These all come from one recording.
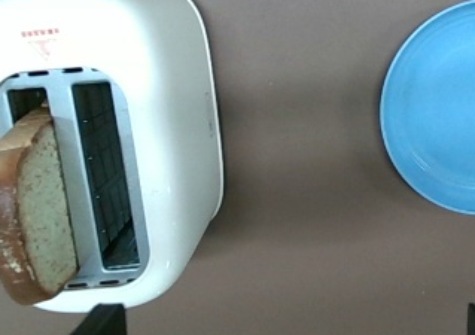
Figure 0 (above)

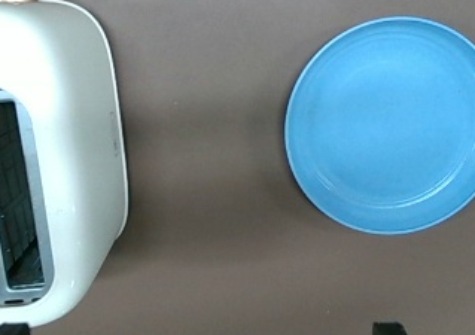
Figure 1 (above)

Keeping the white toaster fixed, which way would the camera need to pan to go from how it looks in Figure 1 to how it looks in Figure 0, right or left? Left
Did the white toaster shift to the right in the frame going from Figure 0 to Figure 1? No
